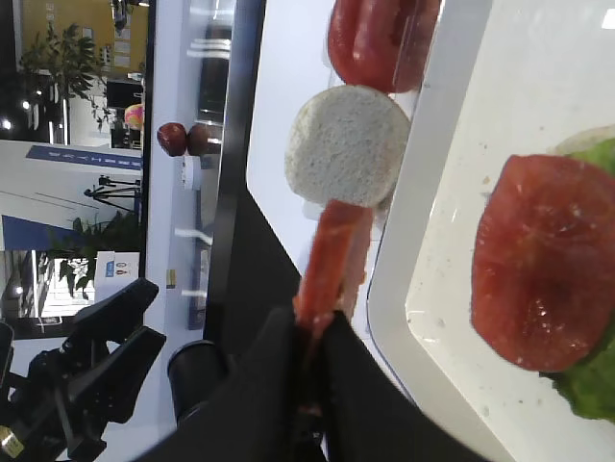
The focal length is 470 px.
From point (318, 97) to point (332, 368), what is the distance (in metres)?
0.217

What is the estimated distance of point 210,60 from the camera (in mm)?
1100

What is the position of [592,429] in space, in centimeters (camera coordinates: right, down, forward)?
(11.3, 8.5, 18.9)

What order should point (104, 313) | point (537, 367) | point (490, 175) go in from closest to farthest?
1. point (537, 367)
2. point (490, 175)
3. point (104, 313)

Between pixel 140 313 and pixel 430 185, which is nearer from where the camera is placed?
pixel 430 185

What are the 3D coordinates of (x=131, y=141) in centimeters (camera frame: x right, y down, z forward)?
(-206.1, -85.9, 543.2)

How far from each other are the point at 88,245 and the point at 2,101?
75.49 inches

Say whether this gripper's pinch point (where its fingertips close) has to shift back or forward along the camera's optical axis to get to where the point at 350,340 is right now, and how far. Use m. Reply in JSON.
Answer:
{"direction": "back", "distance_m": 0.021}

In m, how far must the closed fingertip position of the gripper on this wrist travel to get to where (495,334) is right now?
0.104

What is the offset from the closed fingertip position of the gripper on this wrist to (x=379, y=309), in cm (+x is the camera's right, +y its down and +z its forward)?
(4.6, 2.9, 19.5)

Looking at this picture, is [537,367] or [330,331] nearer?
[330,331]

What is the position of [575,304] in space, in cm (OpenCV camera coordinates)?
(9.0, 3.0, 16.1)

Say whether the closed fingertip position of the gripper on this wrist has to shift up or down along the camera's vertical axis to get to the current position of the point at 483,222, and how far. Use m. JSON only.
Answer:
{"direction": "up", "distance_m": 0.030}

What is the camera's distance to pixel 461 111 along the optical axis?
270mm

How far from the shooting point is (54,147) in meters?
5.227

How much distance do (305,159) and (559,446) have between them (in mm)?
198

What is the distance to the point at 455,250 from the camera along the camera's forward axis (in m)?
0.271

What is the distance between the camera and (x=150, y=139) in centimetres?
155.9

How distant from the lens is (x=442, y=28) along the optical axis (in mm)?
253

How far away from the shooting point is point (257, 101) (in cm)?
71.0

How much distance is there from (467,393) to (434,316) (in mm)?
47

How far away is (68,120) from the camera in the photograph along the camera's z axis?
537.6cm

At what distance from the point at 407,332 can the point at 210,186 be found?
66.8cm

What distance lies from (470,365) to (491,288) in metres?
0.084

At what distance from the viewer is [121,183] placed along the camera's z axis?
16.681 feet

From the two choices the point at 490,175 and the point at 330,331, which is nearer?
the point at 330,331

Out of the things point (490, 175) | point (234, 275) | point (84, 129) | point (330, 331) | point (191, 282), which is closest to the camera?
point (330, 331)
